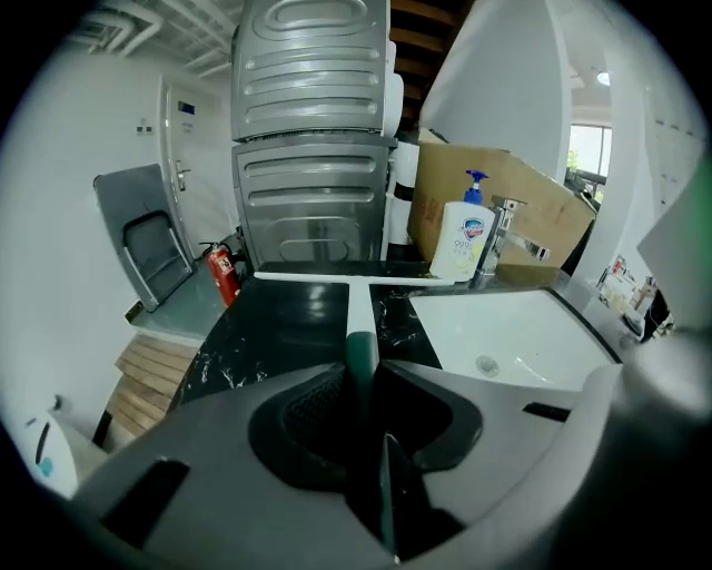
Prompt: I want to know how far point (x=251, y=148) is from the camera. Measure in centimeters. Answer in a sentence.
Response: The distance between the lens and point (x=251, y=148) is 38.6cm.

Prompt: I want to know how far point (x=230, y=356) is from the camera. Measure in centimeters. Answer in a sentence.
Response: The distance between the lens and point (x=230, y=356) is 23.7cm.

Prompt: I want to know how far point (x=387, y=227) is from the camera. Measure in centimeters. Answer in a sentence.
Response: The distance between the lens and point (x=387, y=227) is 58.2cm.

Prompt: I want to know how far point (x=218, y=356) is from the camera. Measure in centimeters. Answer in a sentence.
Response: The distance between the lens and point (x=218, y=356) is 23.6cm.

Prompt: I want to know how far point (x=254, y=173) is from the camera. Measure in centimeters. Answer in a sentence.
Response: The distance between the lens and point (x=254, y=173) is 43.3cm.

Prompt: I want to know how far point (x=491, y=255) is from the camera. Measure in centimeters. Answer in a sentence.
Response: The distance between the lens and point (x=491, y=255) is 37.5cm.

